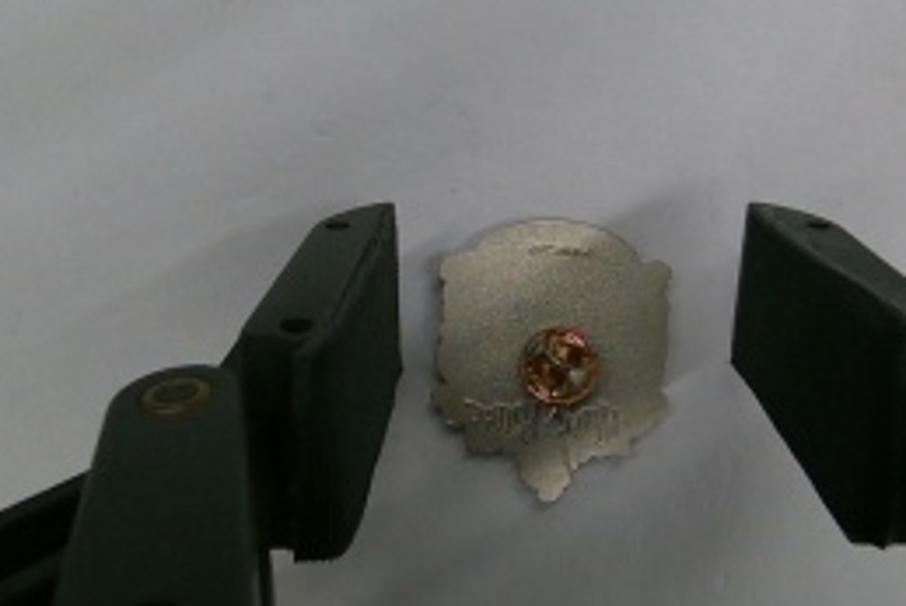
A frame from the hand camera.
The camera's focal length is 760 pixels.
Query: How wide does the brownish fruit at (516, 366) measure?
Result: Not in this picture.
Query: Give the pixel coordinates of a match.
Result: No match in this image.
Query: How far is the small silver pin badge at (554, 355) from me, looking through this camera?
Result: Approx. 0.112m.
